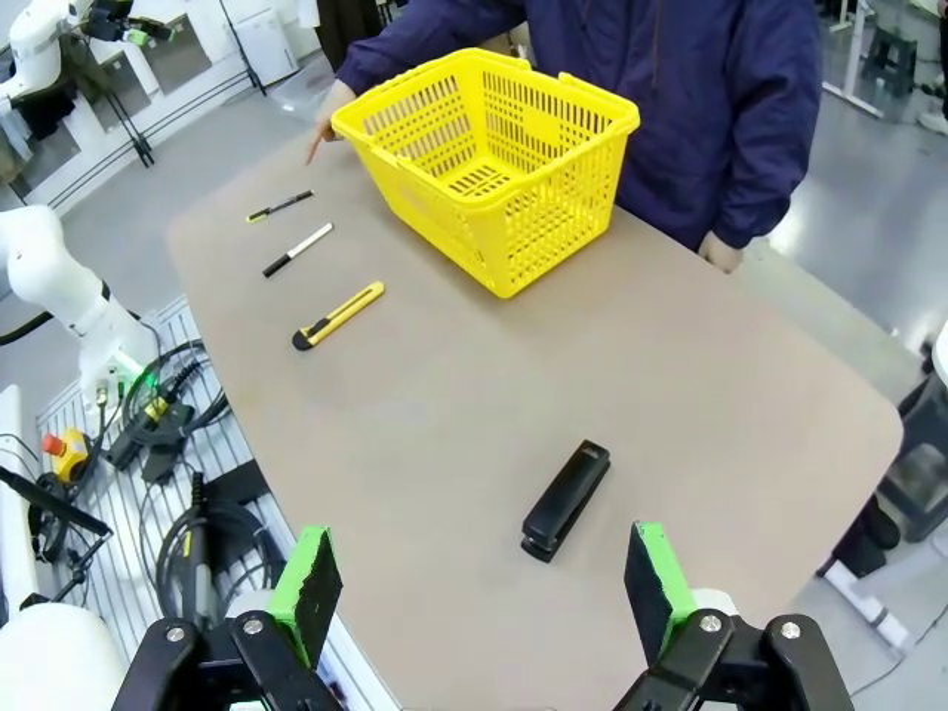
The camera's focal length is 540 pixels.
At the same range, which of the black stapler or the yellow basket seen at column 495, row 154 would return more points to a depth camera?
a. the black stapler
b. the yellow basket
b
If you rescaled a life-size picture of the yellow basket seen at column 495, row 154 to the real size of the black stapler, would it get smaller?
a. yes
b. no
a
